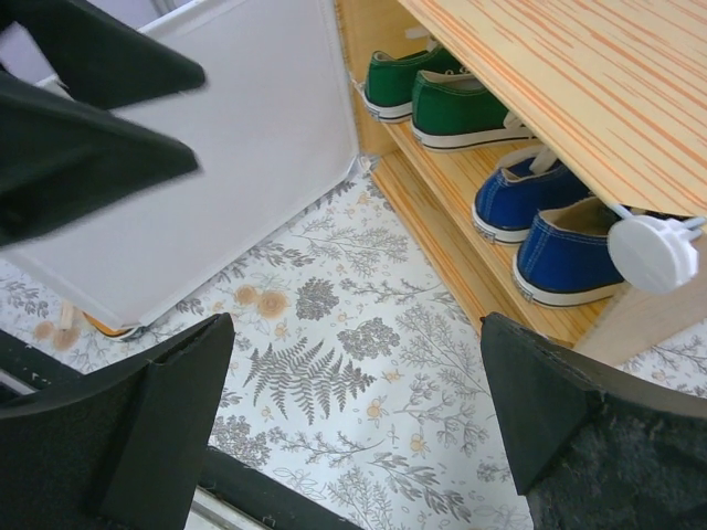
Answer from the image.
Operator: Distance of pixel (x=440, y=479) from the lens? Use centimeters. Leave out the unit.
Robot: 43.6
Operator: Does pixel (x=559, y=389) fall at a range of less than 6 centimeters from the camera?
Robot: no
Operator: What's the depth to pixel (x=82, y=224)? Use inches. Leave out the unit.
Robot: 15.8
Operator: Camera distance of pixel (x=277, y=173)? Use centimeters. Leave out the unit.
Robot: 53.9
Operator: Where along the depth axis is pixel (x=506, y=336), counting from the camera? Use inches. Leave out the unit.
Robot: 4.8
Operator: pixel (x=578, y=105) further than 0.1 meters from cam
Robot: yes
